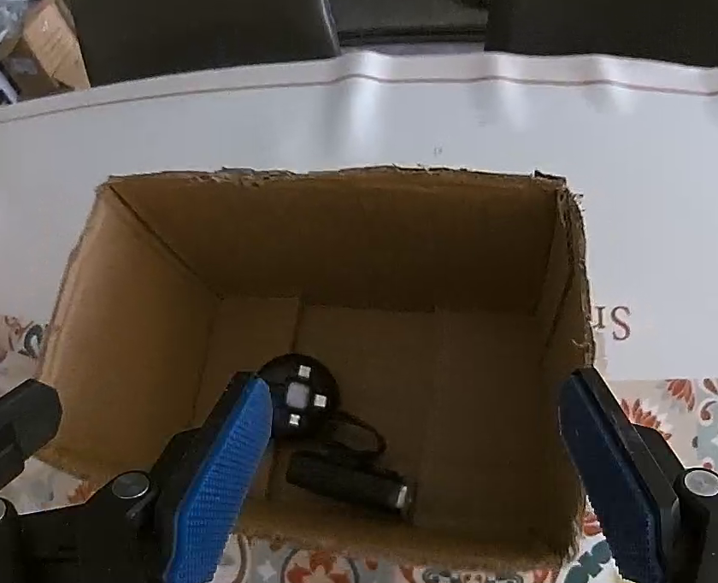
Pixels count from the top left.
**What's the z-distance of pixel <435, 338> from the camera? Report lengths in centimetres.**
The range from the camera to pixel <435, 338> is 32.7 cm.

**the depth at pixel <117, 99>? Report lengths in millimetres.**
The depth of pixel <117, 99> is 534 mm.

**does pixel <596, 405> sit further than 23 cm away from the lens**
No

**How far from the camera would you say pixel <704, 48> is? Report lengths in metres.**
Looking through the camera, pixel <704, 48> is about 0.483 m away.

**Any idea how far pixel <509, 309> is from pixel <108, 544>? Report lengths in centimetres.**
Pixel <509, 309> and pixel <108, 544> are 27.8 cm apart.

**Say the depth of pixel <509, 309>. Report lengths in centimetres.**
Pixel <509, 309> appears at a camera distance of 31.3 cm.

